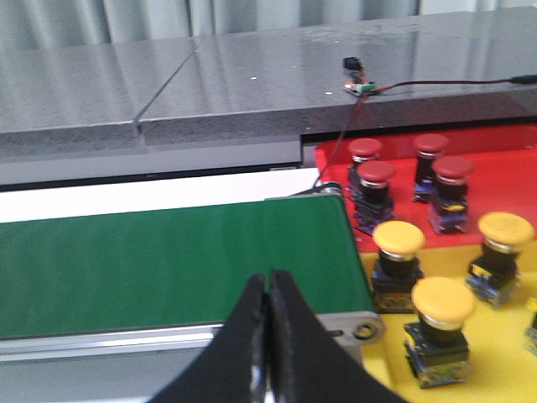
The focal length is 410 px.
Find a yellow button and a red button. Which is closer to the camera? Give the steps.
Yellow button: pixel (440, 298), depth ~ 26.8 cm
Red button: pixel (373, 171), depth ~ 41.6 cm
Depths: 26.8 < 41.6
Closer: yellow button
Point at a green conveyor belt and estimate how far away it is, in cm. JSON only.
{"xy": [163, 268], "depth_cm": 33.3}
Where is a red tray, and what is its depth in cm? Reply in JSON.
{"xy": [502, 184], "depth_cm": 50.9}
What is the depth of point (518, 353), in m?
0.312
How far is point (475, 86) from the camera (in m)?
0.550
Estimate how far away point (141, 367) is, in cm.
34.0
